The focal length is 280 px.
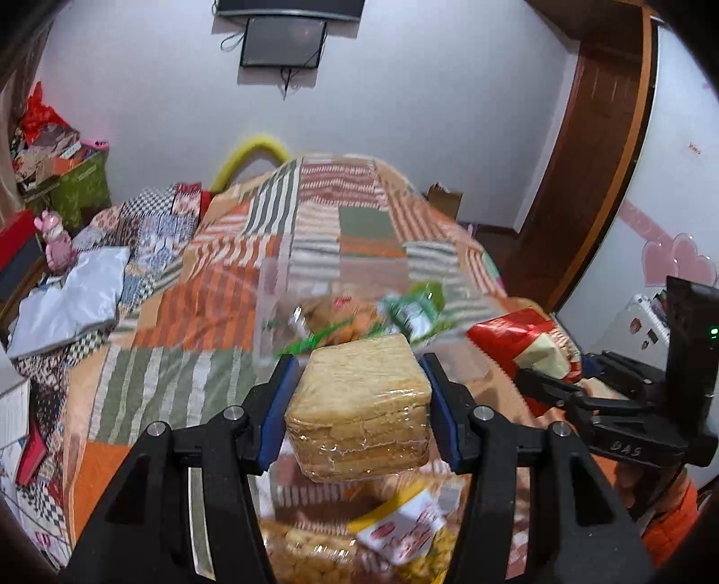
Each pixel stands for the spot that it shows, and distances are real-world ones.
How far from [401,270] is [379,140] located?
51.76 inches

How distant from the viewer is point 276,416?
8.2cm

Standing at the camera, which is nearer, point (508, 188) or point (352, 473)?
point (352, 473)

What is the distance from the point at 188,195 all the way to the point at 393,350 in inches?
38.36

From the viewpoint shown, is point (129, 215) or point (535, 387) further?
point (129, 215)

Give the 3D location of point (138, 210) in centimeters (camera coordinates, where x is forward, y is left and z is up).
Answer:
(68.9, 75.8, 27.1)

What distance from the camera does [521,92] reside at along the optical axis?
1.346 m

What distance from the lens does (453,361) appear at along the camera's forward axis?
310mm

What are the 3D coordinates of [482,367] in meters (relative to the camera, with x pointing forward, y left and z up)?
(0.306, -0.150, -0.094)

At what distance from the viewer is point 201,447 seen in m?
0.060

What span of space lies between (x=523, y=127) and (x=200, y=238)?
2.202m

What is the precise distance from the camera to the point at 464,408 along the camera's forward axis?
78mm

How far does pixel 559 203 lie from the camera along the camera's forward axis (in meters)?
1.678

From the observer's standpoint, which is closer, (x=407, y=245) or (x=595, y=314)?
(x=407, y=245)

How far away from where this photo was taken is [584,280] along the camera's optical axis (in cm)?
106.9

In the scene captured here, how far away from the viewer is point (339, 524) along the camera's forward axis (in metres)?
0.156

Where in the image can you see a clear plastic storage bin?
(269,305)

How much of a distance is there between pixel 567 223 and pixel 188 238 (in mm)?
2317
